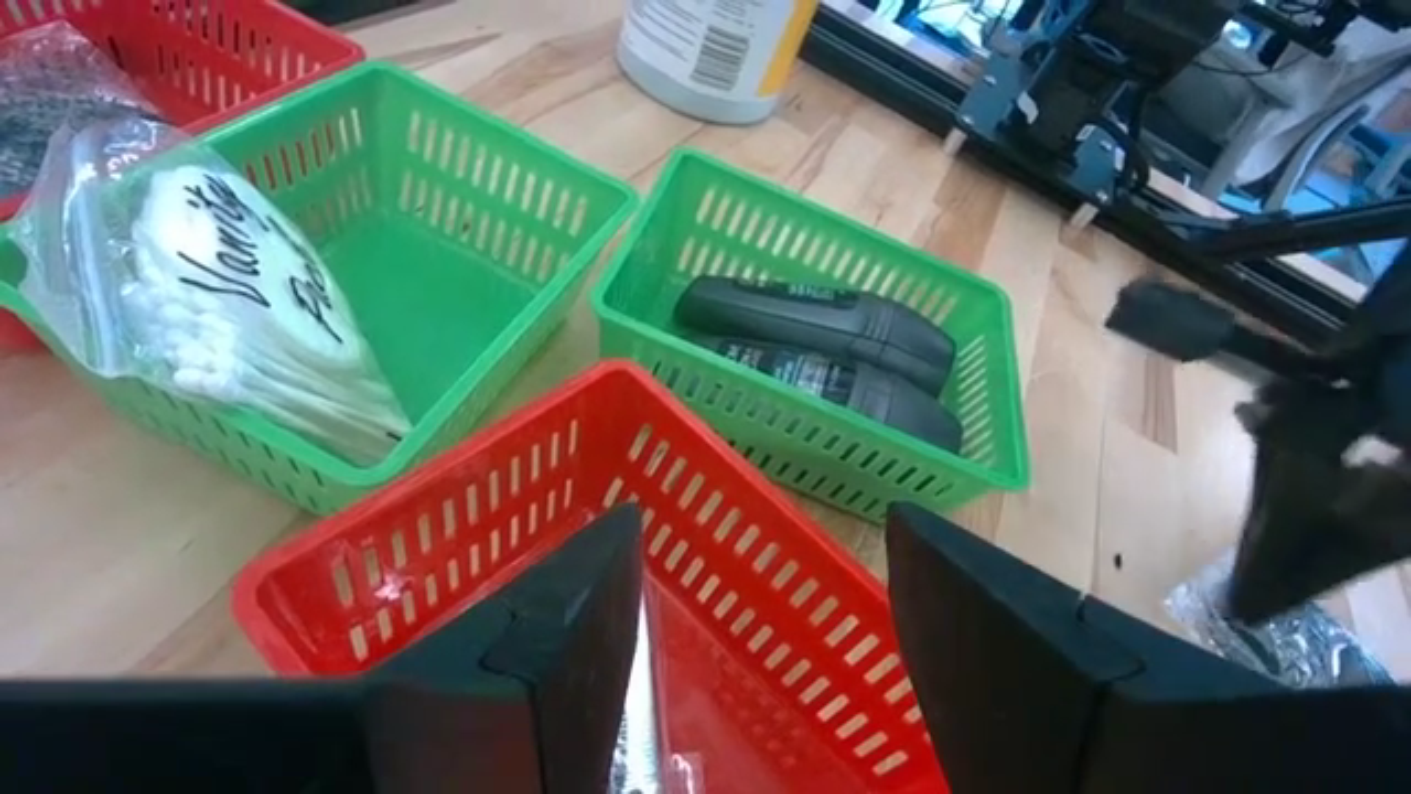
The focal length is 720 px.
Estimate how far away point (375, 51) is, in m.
0.366
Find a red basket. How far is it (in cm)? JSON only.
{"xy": [790, 709], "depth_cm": 21.4}
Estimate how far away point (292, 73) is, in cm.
27.3
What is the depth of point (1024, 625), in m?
0.068
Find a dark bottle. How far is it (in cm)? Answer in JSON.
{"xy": [854, 327], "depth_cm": 27.8}
